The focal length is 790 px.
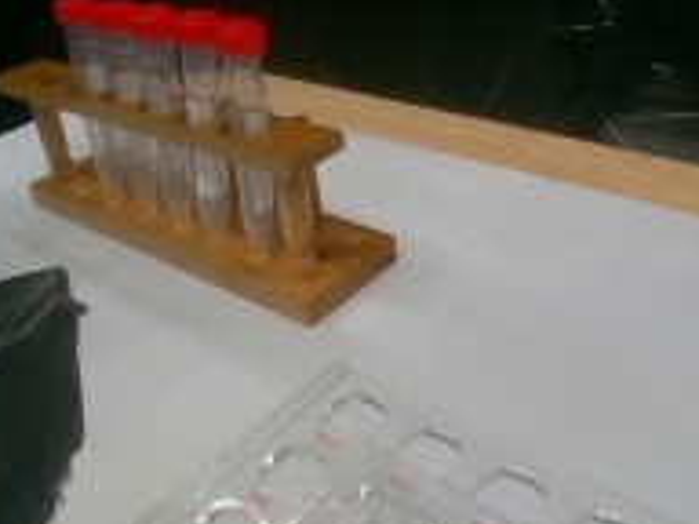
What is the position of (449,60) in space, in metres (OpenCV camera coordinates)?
(0.207, -0.417, 1.624)

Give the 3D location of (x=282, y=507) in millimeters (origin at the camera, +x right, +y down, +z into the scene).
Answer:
(-16, 59, 190)

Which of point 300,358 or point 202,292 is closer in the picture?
point 300,358

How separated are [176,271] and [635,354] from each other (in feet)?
0.77

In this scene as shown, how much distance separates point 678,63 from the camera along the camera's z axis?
1.89 metres

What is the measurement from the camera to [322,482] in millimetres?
196

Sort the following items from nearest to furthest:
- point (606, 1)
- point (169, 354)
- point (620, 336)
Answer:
point (620, 336)
point (169, 354)
point (606, 1)

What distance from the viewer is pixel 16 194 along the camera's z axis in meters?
0.52

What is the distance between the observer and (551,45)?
1606 millimetres

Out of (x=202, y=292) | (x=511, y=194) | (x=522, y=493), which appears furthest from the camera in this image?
(x=511, y=194)

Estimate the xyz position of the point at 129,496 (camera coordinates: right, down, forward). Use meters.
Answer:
(-0.080, 0.086, 0.291)

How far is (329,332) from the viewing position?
361 mm

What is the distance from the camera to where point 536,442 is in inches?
11.49

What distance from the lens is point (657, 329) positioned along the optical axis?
33.9cm

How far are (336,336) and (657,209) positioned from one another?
0.636ft

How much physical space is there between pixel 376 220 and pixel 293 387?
0.460 feet

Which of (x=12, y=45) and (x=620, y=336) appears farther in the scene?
(x=12, y=45)

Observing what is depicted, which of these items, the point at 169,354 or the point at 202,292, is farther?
the point at 202,292

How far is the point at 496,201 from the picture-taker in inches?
17.58

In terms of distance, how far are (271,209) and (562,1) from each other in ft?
5.27

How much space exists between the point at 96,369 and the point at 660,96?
1971 millimetres

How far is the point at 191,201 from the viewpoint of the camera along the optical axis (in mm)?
417

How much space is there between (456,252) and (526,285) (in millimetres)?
46
